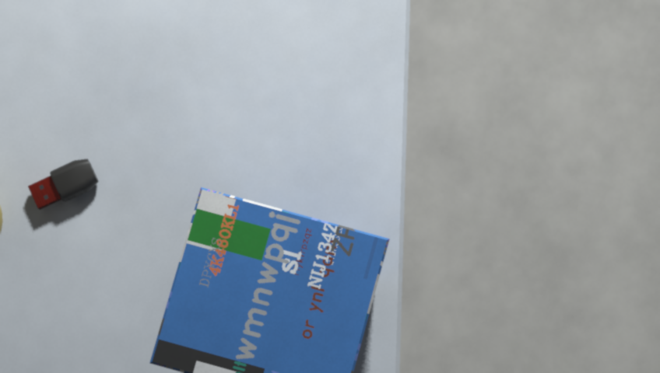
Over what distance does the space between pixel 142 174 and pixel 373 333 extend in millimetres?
133

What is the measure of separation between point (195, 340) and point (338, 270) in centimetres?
5.6

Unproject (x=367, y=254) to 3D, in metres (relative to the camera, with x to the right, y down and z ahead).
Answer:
(0.013, 0.024, 0.552)

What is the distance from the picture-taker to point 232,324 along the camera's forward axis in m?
0.548

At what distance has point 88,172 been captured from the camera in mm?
733

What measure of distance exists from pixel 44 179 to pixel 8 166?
0.069 ft

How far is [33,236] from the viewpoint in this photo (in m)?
0.738

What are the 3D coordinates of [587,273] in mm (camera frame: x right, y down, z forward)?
(227, 77, 1380)

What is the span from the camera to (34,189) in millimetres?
734

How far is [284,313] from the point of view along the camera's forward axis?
549mm

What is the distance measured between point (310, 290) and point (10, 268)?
23.5cm

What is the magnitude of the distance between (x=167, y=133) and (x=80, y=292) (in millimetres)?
86

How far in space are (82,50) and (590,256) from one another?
73.3 centimetres

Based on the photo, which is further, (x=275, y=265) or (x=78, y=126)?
(x=78, y=126)

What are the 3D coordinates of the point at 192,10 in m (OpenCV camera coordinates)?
(-0.066, -0.085, 0.753)

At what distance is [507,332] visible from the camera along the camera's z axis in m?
1.373

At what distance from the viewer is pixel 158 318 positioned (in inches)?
28.82

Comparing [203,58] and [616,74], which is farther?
[616,74]

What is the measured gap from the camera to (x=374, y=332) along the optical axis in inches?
28.77

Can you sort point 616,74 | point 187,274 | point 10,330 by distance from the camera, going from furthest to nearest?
point 616,74
point 10,330
point 187,274

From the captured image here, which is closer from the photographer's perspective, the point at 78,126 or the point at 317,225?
the point at 317,225

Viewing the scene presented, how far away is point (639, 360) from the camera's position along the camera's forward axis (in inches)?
53.91

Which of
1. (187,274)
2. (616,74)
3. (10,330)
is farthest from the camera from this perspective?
(616,74)
